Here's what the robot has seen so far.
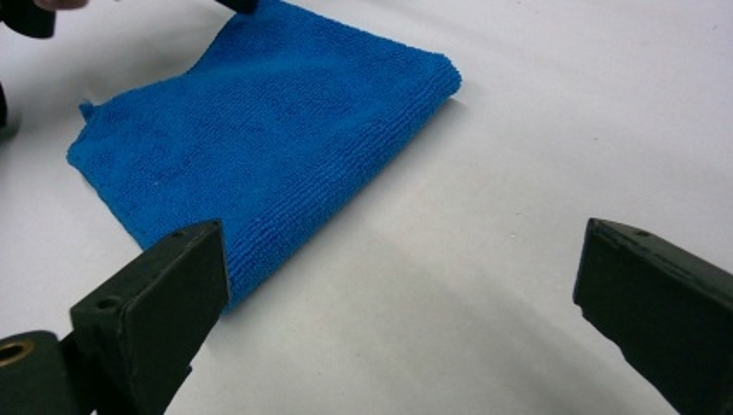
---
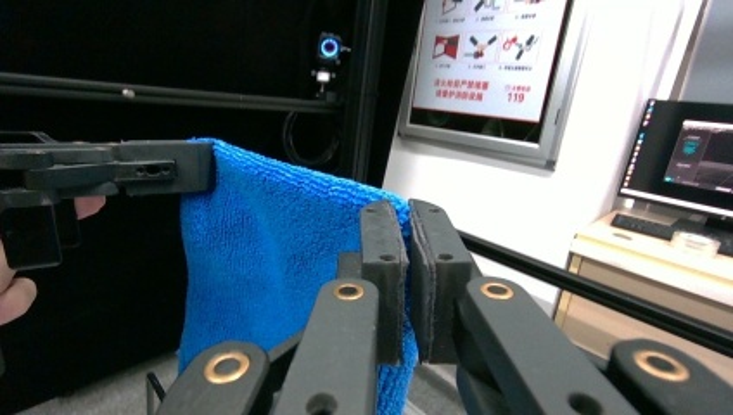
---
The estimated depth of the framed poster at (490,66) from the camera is 124.0 cm.
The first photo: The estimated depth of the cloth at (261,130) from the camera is 18.2 cm.
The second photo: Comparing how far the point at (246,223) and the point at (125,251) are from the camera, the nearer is the point at (246,223).
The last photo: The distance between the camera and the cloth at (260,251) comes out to 18.0 cm.
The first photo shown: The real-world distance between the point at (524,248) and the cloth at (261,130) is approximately 12.8 cm.
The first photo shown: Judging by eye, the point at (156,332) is 6.5 cm from the camera.
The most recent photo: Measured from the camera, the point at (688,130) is 124.2 cm away.
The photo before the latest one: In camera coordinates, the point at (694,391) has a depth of 6.4 cm.
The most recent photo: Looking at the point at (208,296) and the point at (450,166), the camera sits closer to the point at (208,296).
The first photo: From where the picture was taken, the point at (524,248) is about 14.0 cm away.
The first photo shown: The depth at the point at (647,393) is 10.9 cm.
